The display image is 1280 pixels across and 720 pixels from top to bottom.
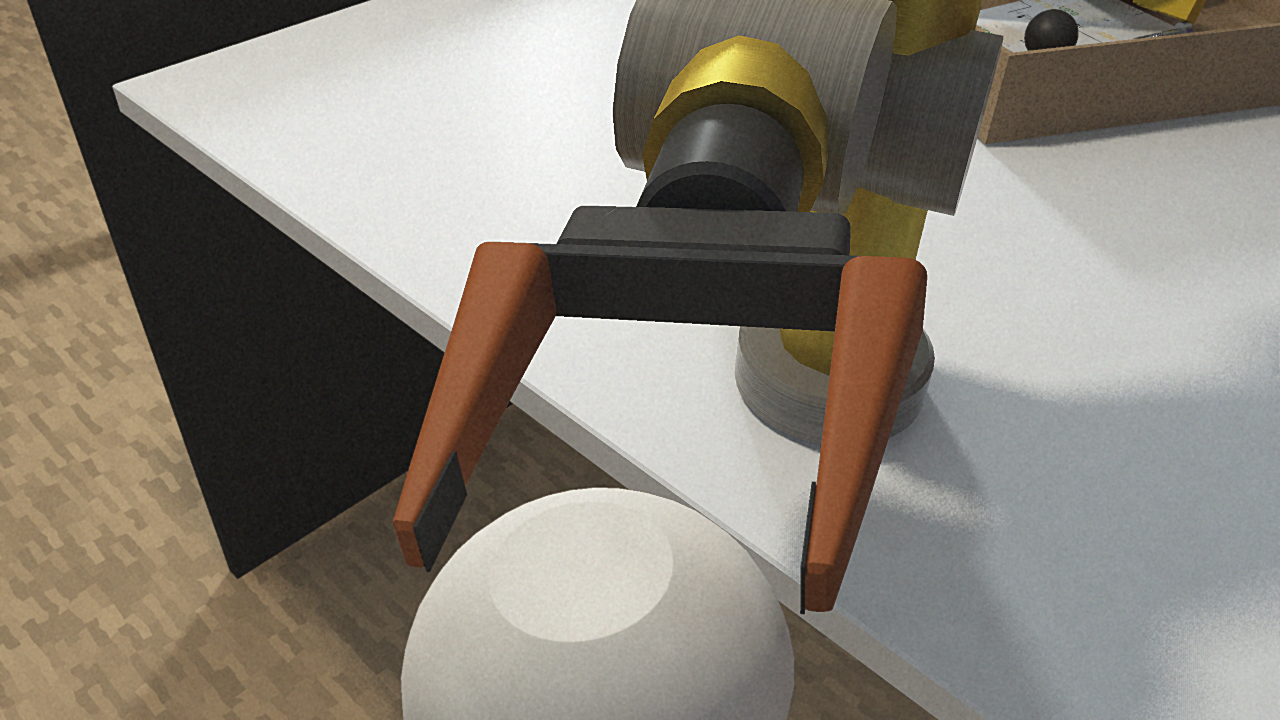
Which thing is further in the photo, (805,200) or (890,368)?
(805,200)

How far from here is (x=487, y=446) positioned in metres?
1.615

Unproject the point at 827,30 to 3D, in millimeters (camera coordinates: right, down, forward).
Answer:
(69, -121, 395)

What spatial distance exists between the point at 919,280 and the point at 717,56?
0.450 feet

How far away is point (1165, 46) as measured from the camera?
84.4cm

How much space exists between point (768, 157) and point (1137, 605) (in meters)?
0.326

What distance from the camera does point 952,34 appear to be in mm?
483

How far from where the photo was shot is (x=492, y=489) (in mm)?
1551

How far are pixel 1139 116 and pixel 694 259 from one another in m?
0.712

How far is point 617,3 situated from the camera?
1048 mm

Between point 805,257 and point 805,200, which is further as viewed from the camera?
point 805,200

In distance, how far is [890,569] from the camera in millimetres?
536

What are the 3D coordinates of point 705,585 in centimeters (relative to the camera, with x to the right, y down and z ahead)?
(1.3, 4.5, 21.6)

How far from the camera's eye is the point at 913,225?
0.536 metres

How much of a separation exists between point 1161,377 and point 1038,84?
0.942 feet

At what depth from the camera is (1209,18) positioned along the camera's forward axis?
104.9 centimetres
